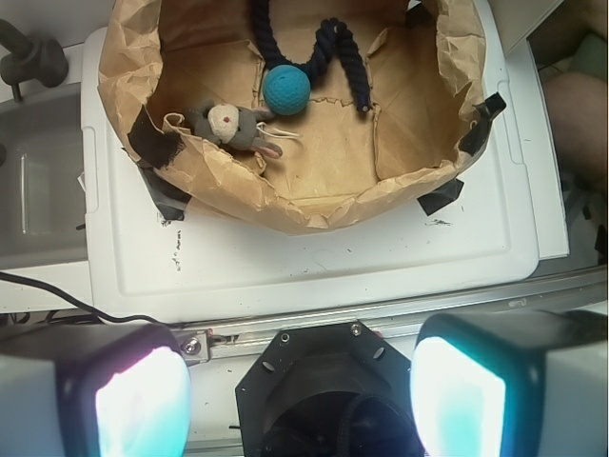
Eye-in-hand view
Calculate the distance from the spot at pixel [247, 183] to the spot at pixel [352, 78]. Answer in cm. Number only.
18.7
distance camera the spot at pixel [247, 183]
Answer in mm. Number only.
164
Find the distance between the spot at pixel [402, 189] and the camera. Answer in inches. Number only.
6.3
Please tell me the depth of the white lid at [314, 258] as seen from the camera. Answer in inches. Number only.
11.0
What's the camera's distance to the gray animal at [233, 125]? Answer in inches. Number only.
9.8
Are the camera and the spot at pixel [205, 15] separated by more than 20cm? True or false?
True
